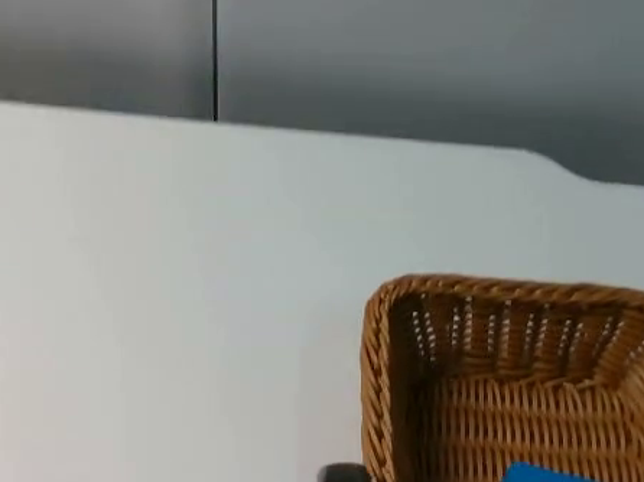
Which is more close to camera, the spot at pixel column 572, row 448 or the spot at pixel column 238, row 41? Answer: the spot at pixel column 572, row 448
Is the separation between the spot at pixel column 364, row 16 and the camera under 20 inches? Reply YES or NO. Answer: NO
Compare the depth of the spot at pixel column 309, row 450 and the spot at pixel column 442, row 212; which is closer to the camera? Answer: the spot at pixel column 309, row 450
